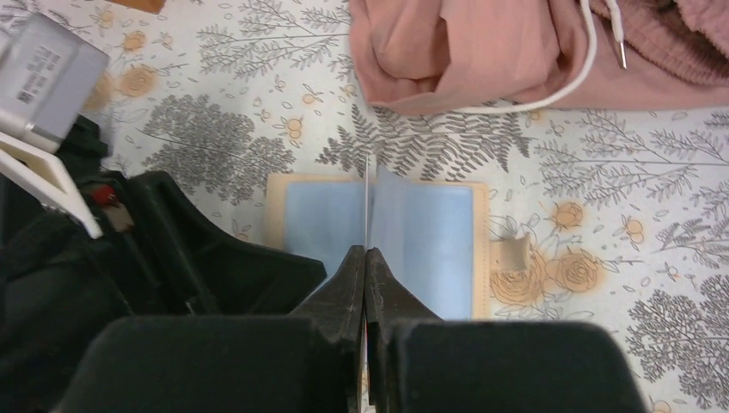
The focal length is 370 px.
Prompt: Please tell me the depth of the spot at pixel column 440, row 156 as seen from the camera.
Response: roughly 27.5 centimetres

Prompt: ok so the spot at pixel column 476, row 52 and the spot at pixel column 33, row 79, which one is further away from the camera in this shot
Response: the spot at pixel column 476, row 52

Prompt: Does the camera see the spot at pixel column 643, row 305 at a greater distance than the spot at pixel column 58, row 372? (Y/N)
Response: Y

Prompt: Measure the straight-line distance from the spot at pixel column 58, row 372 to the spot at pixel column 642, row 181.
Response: roughly 34.0 centimetres

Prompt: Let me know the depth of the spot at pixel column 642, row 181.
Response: roughly 26.1 centimetres

